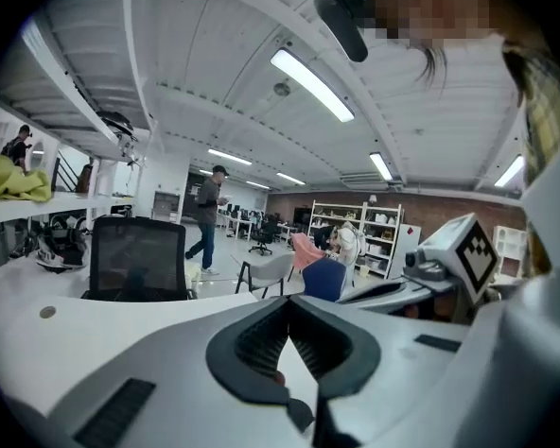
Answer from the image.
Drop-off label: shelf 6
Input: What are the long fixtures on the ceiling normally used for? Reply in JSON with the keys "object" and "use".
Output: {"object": "ceiling light", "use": "lighting up the room"}
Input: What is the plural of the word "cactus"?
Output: Cacti or cactuses
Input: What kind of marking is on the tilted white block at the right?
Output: A black and white square marker pattern
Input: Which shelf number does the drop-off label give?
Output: Shelf 6
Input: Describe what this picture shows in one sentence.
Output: A wide-angle view from a gripper over a white table shows a large workshop-like room with chairs, shelves, ceiling lights and people in it.
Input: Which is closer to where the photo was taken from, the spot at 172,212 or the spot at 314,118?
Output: spot at 314,118
